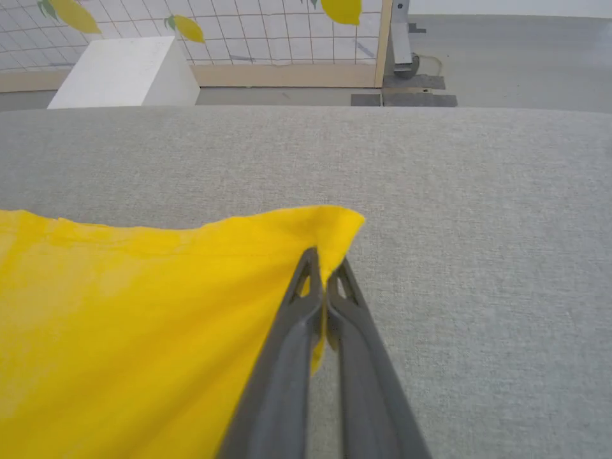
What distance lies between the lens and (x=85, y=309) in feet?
0.59

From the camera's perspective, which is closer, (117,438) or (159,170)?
(117,438)

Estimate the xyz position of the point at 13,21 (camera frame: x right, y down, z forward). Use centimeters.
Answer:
(-68.4, -48.8, 70.4)

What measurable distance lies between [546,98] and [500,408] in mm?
845

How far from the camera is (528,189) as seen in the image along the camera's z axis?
0.673 feet

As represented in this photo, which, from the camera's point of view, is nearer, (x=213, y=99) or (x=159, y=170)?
(x=159, y=170)

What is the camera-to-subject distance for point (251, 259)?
17.4 centimetres

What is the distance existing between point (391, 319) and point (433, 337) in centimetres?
2.3

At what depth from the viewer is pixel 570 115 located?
0.791 feet

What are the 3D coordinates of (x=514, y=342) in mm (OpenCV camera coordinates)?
(109, 59, 160)

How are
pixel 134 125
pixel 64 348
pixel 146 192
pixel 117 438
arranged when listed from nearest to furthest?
pixel 117 438
pixel 64 348
pixel 146 192
pixel 134 125

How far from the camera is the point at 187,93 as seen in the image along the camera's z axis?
78.1 centimetres

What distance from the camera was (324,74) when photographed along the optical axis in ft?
2.49

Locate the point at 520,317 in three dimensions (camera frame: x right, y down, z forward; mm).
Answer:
(116, 48, 165)

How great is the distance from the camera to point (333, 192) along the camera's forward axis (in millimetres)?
214

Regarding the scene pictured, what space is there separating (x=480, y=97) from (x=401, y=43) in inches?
9.08

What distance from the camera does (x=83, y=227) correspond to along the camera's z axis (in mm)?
208

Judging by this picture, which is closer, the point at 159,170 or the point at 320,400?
the point at 320,400

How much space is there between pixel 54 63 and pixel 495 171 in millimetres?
1064

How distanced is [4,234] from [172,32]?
675 millimetres

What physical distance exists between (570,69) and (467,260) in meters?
0.91

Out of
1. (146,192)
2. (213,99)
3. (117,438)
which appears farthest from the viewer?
(213,99)

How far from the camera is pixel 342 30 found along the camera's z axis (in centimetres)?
66.1
